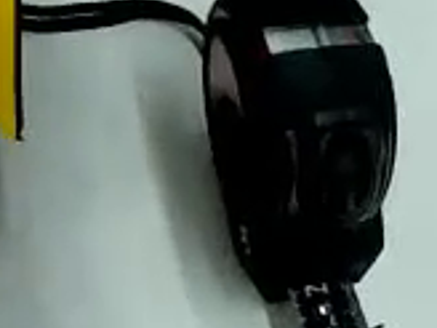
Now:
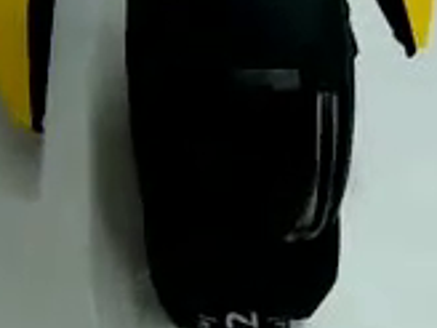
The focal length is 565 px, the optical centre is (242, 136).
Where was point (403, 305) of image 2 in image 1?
[413, 252]
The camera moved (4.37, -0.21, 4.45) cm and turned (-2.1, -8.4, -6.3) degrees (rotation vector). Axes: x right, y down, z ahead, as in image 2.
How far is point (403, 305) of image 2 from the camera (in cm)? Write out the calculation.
Match in image 1: (413, 252)
Lens distortion: too large to triangulate
Depth: about 14.9 cm
